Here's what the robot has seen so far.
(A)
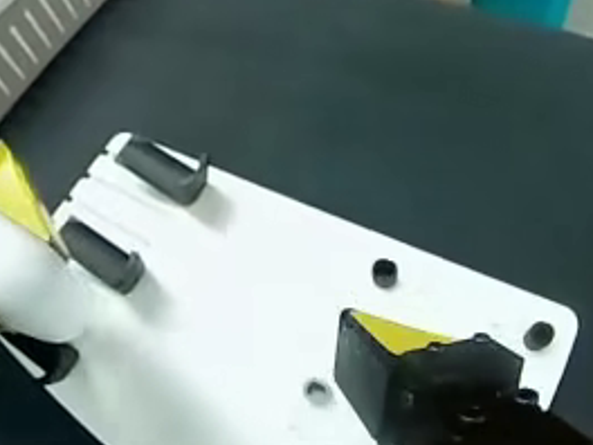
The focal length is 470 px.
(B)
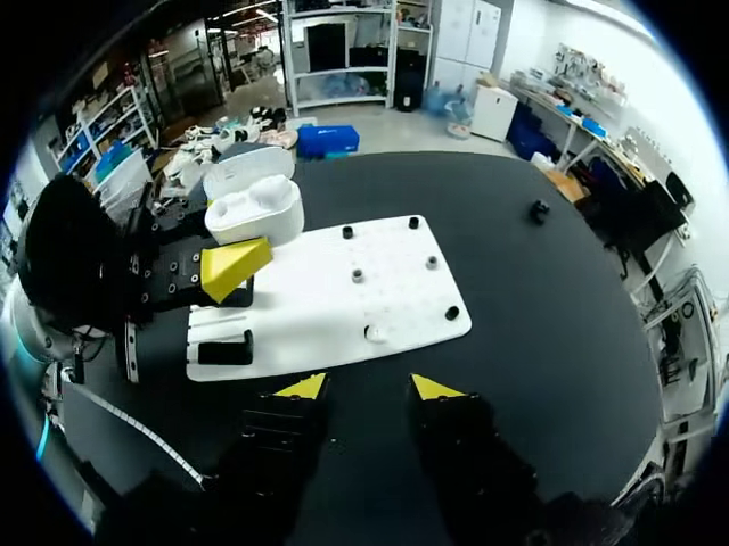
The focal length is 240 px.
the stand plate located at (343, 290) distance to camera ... 23.9 centimeters
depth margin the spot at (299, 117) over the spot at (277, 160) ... 219.4 centimeters
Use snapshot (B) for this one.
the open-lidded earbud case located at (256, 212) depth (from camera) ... 9.7 centimeters
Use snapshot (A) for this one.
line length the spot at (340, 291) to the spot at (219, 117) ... 14.5 centimeters
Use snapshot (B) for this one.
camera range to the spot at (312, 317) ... 22.3 centimeters
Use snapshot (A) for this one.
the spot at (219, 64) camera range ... 32.6 centimeters
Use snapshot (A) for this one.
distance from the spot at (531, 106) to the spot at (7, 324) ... 28.0 centimeters
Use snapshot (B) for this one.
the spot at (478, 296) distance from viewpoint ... 24.6 centimeters
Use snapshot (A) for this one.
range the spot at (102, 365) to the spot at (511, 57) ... 30.2 centimeters
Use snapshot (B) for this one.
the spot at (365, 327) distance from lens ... 21.9 centimeters
